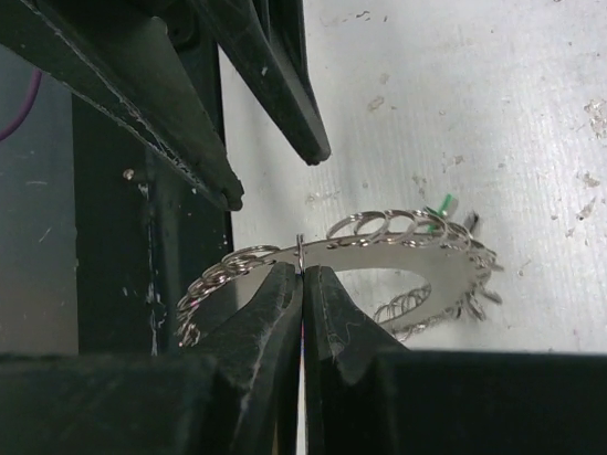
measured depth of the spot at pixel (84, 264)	37 cm
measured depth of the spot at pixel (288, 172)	32 cm
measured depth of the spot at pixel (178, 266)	34 cm
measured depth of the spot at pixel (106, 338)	35 cm
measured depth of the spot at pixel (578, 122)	25 cm
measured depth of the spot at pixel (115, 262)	36 cm
